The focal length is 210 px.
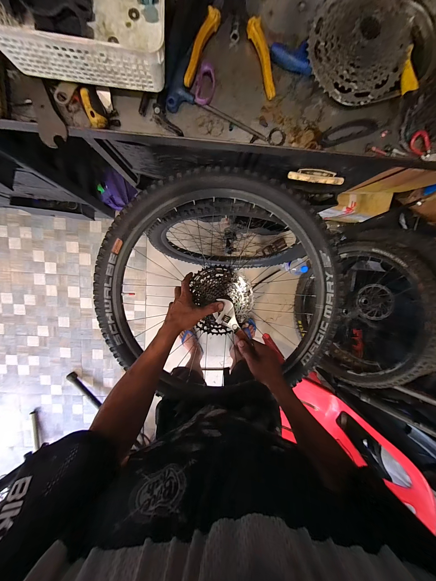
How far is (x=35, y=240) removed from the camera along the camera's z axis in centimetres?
119.9

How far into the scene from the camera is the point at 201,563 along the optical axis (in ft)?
0.54

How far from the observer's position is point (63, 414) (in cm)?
134.5

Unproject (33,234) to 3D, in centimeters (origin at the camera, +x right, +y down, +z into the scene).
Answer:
(-105.9, -32.1, 119.1)

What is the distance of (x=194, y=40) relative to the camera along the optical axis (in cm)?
35.5

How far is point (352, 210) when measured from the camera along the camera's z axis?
837 millimetres

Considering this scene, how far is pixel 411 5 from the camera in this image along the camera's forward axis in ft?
1.17

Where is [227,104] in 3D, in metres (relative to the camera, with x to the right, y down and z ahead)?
(0.018, -0.352, 0.393)

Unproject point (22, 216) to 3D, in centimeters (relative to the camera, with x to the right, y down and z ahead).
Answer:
(-109.1, -41.3, 115.8)

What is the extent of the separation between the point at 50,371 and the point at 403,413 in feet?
6.37

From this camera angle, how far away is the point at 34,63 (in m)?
0.31

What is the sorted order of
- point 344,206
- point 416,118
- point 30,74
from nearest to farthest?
point 30,74
point 416,118
point 344,206

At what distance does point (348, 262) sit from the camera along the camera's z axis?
3.473 ft

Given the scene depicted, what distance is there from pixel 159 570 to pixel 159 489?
0.241 ft

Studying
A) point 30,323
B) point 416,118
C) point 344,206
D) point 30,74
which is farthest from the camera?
point 30,323

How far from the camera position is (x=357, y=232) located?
105.9 centimetres

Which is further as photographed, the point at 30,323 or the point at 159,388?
the point at 30,323

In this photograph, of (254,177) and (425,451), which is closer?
(254,177)

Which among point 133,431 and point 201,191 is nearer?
point 133,431

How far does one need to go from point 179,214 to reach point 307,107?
1.284 feet

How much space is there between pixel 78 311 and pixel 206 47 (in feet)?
4.44

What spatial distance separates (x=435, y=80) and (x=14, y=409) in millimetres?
2277

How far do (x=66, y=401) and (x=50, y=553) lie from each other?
1517 millimetres
